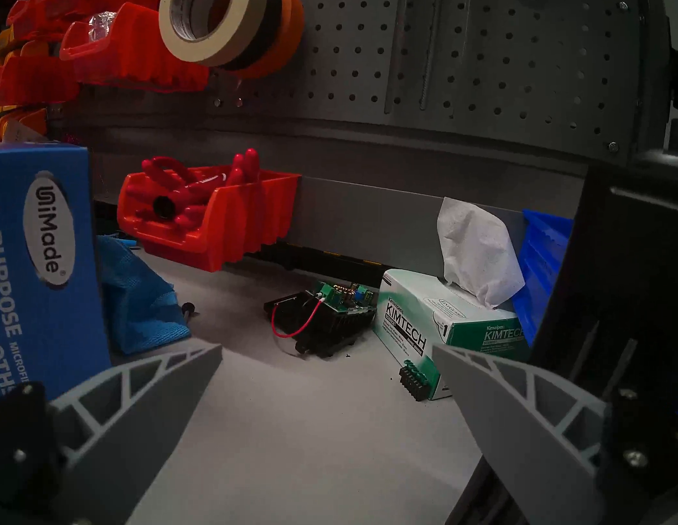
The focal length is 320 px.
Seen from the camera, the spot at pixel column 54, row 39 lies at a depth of 372 mm.
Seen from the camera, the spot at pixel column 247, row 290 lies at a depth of 418 mm.
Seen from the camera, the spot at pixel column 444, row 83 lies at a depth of 303 mm.
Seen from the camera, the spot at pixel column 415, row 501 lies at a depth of 173 mm.
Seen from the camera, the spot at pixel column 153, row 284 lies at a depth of 313 mm.
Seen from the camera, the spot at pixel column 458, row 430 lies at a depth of 231 mm.
